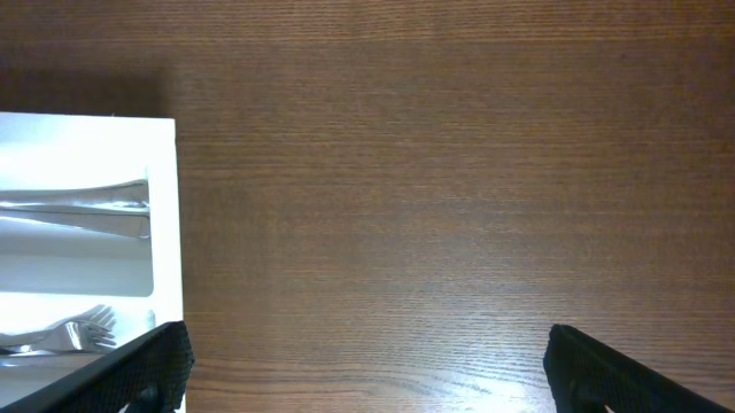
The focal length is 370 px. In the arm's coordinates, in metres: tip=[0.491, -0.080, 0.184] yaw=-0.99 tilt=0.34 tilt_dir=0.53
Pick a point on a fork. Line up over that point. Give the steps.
Fork: at (77, 336)
Going straight down, the gripper lands at: (360, 227)
Error right in the image: about -0.221 m
Error up in the image: about -0.088 m
Image right, in the arm's axes = (cos(yaw), sin(yaw)) = (cos(-0.99), sin(-0.99)) = (0.549, -0.836)
Image up, in the arm's axes = (-sin(yaw), cos(yaw)) = (0.836, 0.549)
Move = error right * image right + error up * image up = -0.221 * (0.549, -0.836) + (-0.088) * (0.836, 0.549) = (-0.195, 0.136) m
Goal = tip + move = (0.491, -0.080) + (-0.195, 0.136) = (0.296, 0.056) m
Length of the move = sqrt((-0.195)^2 + 0.136^2) = 0.238 m
Lined up already (within 0.02 m)? 0.238 >= 0.02, so no
